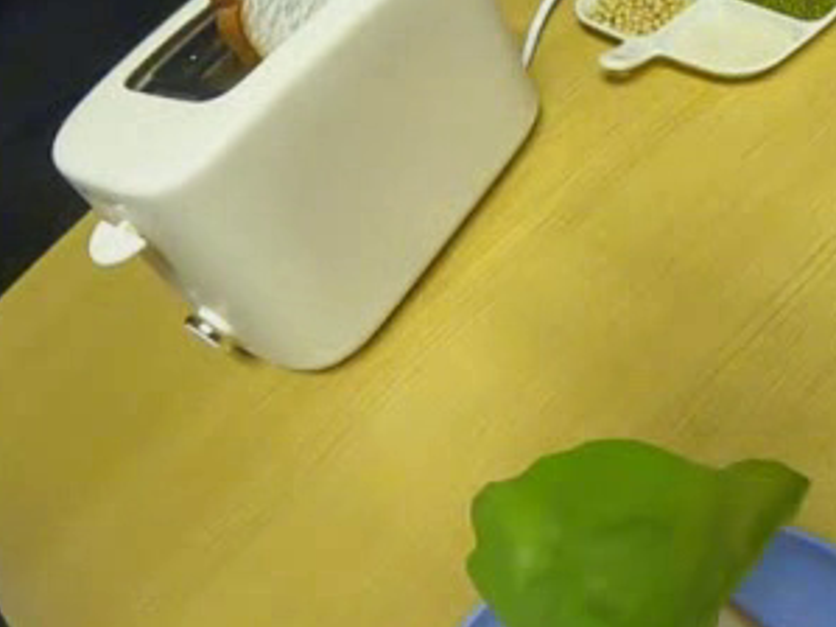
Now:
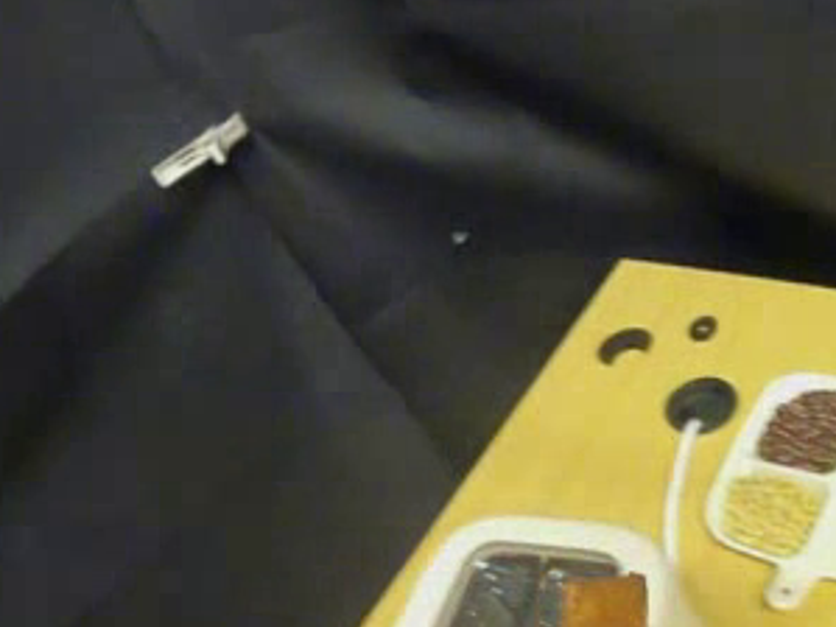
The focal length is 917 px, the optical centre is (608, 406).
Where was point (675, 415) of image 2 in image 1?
out of view
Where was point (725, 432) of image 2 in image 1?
out of view
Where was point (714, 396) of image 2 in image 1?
out of view
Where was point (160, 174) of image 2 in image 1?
out of view
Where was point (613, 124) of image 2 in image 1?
out of view
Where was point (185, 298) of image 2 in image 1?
out of view
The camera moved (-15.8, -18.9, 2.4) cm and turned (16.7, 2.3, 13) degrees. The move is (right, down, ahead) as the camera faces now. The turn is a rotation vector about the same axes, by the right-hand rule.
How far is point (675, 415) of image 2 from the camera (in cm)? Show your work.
In image 1: out of view, so can't triangulate
Estimated depth ~ 68.1 cm
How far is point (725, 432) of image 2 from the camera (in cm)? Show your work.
In image 1: out of view, so can't triangulate
Estimated depth ~ 65.3 cm
